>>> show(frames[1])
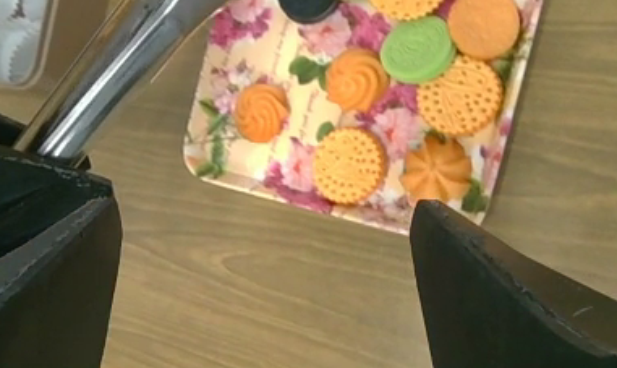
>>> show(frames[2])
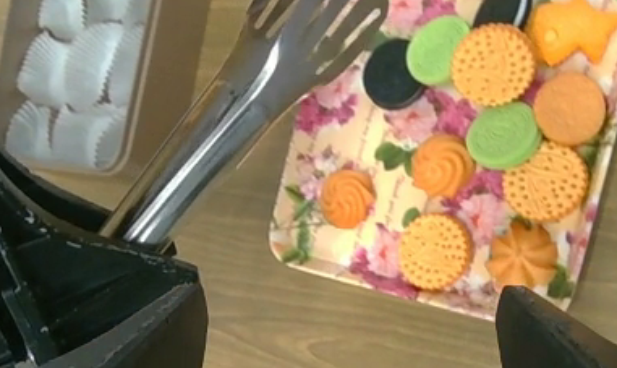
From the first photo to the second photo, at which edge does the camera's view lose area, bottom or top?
Bottom.
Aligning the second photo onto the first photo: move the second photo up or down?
Up.
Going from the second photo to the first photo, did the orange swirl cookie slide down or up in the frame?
Up.
